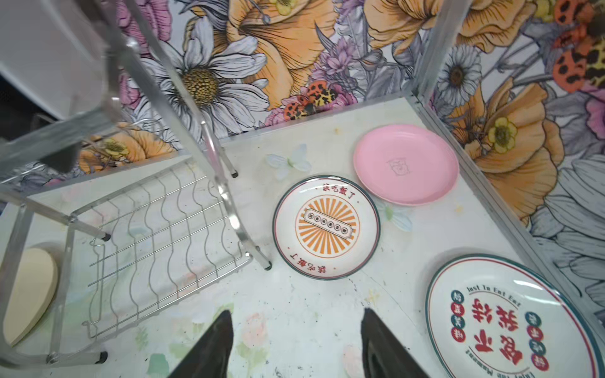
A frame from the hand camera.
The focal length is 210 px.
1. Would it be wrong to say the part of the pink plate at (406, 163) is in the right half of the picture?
no
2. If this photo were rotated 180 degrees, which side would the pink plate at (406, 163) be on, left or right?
left
